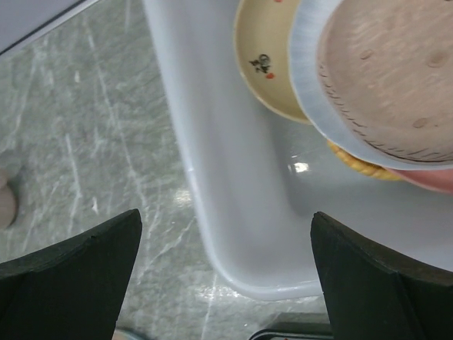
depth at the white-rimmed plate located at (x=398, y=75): 8.4 inches
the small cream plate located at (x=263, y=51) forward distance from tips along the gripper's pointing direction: 7.5 inches
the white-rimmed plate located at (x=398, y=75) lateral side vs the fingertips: right
